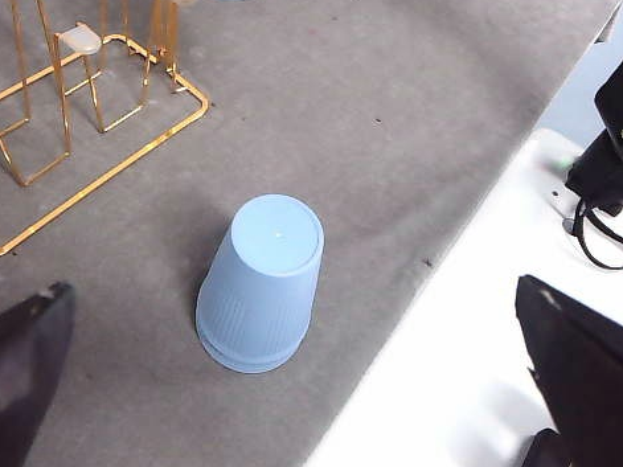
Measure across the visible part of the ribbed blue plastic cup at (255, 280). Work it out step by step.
Real size ~ 7.2 cm
Edge pixels: (213, 261), (311, 306)
Size in pixels = sqrt((311 - 213)**2 + (306 - 261)**2) = 108 px
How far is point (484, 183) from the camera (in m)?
0.59
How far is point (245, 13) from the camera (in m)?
0.67
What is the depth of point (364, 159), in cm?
57.5
